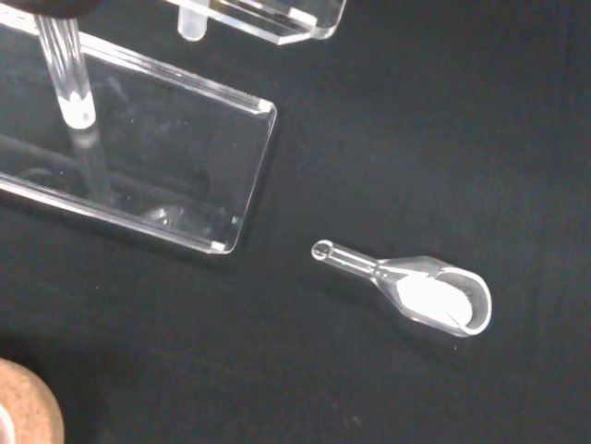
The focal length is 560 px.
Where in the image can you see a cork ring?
(23, 412)

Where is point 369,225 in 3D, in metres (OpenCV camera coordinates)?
(0.042, 0.001, 0.333)

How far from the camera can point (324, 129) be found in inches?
13.54

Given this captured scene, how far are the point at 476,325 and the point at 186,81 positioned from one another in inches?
8.52

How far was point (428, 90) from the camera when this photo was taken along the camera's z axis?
371 mm

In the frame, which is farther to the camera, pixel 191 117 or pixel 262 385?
pixel 191 117

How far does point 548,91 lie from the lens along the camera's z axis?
39.5cm

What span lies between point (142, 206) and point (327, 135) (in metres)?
0.118

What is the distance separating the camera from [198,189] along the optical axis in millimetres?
313

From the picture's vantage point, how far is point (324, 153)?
13.37 inches

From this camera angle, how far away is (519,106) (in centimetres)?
38.5

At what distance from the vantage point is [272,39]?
14.5 cm

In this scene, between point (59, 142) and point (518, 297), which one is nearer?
point (59, 142)

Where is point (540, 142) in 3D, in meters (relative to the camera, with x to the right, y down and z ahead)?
(0.162, -0.054, 0.380)

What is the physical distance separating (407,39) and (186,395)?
263 millimetres

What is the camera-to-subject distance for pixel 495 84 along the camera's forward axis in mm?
385

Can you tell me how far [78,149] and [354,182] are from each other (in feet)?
0.510

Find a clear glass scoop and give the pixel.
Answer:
(429,296)

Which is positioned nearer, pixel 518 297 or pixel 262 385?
pixel 262 385
